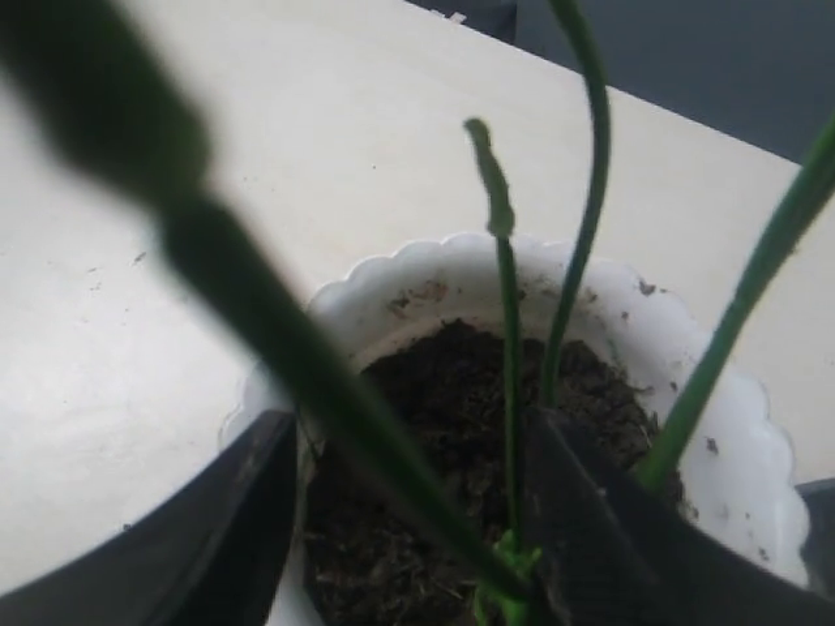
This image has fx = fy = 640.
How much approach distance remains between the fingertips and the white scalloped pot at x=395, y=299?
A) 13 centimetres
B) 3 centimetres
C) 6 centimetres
C
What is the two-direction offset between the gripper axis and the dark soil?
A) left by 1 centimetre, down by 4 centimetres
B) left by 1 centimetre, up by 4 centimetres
A
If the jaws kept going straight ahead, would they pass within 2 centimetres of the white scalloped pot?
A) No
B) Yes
B
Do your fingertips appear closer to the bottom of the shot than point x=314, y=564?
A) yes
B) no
B
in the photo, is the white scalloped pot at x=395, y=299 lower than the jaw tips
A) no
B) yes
A
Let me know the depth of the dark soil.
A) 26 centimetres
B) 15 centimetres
B
